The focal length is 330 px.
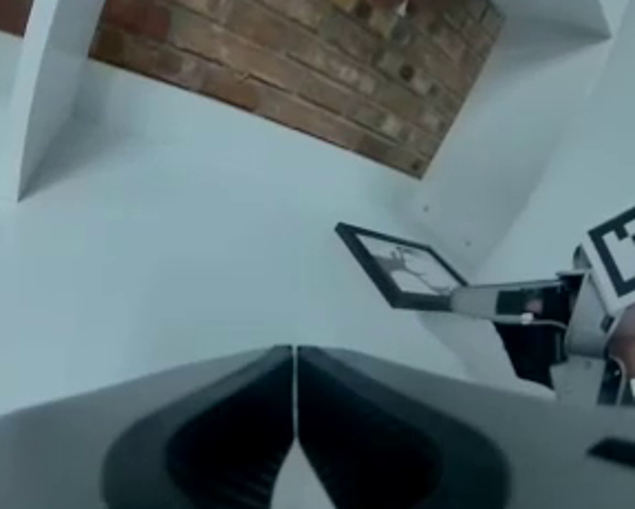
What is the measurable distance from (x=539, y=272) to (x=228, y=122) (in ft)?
1.952

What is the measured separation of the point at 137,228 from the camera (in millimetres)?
256

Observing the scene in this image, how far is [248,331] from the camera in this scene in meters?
0.233

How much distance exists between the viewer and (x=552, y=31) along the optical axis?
19.40 inches

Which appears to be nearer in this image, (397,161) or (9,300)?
(9,300)

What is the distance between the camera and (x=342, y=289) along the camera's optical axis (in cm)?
34.3

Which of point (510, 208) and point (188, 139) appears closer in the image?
point (188, 139)

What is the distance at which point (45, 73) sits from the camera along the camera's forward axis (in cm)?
16.8

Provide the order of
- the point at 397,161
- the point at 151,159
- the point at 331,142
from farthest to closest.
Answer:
the point at 397,161
the point at 331,142
the point at 151,159

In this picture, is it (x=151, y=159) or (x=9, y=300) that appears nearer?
(x=9, y=300)

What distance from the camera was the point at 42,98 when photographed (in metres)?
0.184

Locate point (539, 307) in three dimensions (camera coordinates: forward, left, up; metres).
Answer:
(0.232, -0.166, -0.045)

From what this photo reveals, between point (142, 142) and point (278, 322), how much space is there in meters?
0.312

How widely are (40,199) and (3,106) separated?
179 mm

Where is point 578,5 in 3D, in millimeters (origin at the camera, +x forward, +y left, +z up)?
(383, -455, 391)

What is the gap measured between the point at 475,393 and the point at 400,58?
70.2cm

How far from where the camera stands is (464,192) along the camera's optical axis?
0.662m

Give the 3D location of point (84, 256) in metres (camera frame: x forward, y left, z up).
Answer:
(0.201, 0.159, -0.007)

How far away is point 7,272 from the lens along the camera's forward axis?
6.11 inches

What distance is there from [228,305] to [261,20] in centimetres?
46.4

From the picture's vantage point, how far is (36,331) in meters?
0.144

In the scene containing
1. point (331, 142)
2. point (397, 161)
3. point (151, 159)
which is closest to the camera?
point (151, 159)

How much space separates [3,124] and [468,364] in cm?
53.4
